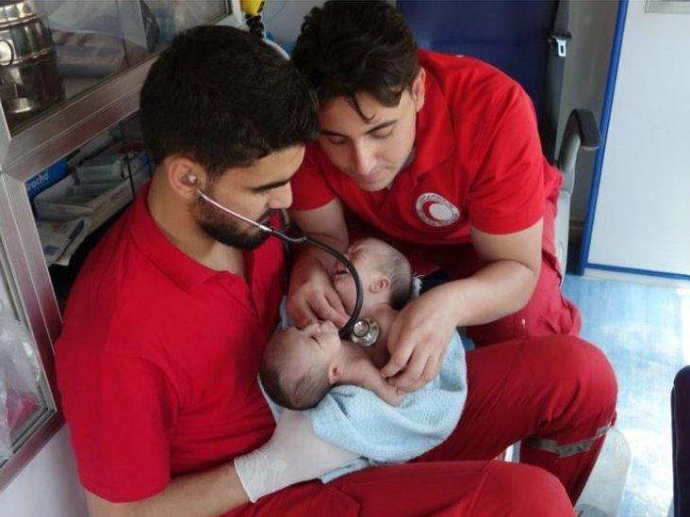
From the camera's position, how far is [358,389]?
1.26m

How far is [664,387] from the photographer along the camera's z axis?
7.11 ft

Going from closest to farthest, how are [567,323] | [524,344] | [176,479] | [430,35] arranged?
[176,479]
[524,344]
[567,323]
[430,35]

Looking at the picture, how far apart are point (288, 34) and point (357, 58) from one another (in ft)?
5.23

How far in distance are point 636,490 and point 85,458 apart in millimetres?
1405

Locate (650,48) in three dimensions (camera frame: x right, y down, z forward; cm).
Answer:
(90, -62, 220)

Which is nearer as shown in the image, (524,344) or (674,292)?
(524,344)

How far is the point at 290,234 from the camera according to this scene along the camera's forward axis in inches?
59.4

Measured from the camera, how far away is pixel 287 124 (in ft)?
3.38

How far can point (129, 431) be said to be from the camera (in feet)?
3.38

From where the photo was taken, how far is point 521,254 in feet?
4.83

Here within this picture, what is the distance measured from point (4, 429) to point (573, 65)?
7.17 feet

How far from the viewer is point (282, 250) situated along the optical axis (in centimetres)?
147

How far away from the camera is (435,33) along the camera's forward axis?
225cm

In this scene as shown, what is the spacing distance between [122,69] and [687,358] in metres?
1.85

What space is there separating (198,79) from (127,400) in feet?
1.52

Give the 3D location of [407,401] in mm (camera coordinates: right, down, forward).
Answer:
(111, 256, 1306)

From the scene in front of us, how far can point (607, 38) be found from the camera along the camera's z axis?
250cm

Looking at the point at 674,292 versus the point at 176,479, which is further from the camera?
the point at 674,292

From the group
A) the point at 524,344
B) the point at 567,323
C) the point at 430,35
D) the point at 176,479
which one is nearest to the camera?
the point at 176,479

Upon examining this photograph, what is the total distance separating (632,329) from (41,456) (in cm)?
189

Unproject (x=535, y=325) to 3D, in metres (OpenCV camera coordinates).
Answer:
(0.41, 0.14, 1.60)

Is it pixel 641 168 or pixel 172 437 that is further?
pixel 641 168
